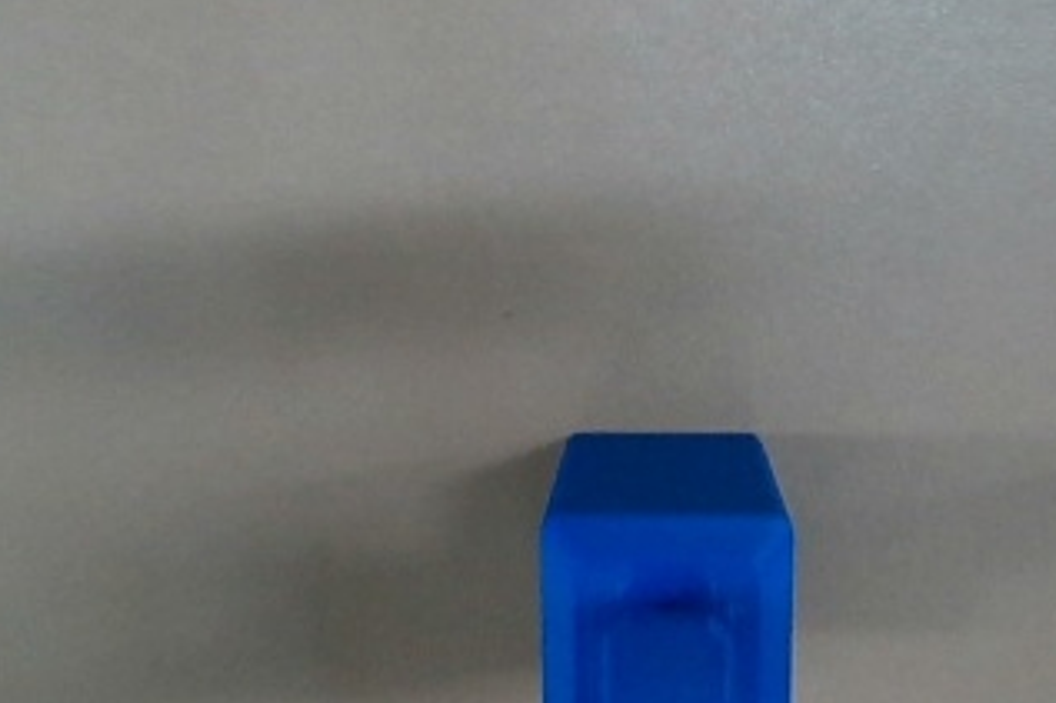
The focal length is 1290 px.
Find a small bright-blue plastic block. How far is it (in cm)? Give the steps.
Location: (664, 531)
Edge pixels: (541, 594), (794, 594)
Span in the image = 794 - 541 = 253 px
Physical span: about 4.6 cm
Distance = focal length * physical span / span in the image = 1290 * 4.6 / 253 = 23.5 cm
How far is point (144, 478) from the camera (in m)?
0.31
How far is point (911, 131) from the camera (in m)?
0.29
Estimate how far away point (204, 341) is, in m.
0.30
